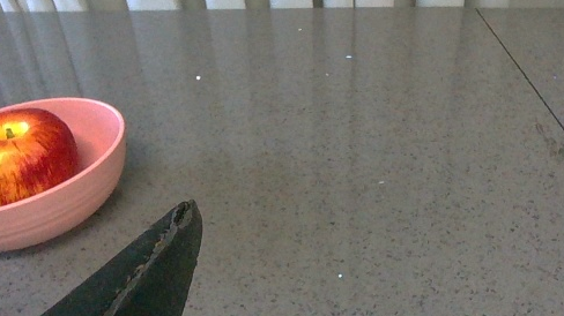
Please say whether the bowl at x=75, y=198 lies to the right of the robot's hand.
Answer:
No.
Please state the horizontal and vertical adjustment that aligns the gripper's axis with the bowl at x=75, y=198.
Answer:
Left: 6.5 inches, down: 4.6 inches.
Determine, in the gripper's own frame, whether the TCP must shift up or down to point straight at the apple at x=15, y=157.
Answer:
Down.
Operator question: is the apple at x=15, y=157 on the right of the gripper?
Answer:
No.
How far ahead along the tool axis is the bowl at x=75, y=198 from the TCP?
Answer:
5.3 inches.
